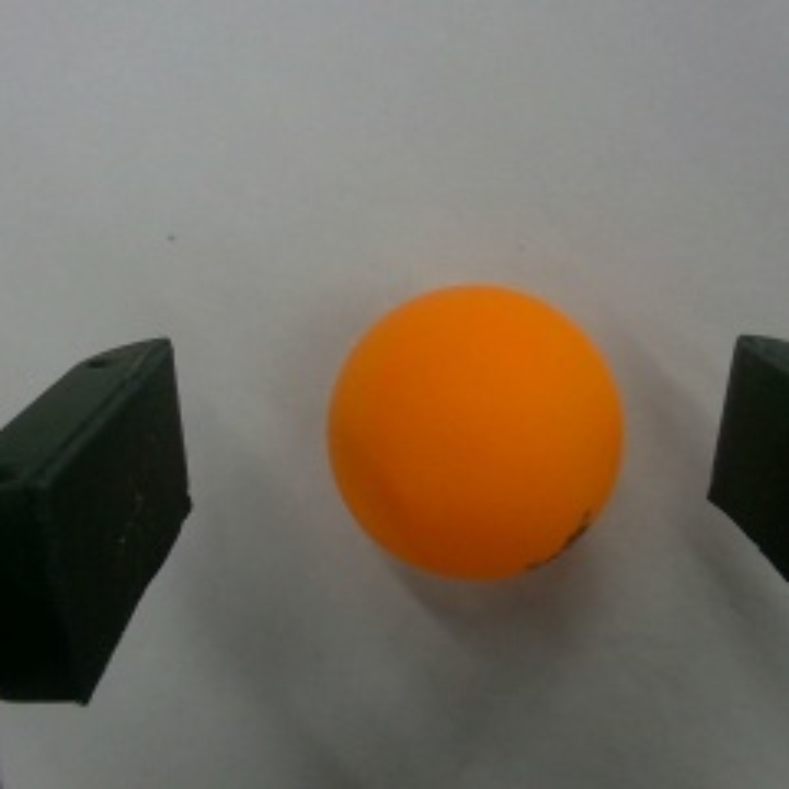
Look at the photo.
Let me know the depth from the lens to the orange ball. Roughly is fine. Approximately 9 cm.
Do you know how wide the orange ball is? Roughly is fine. Approximately 4 cm.
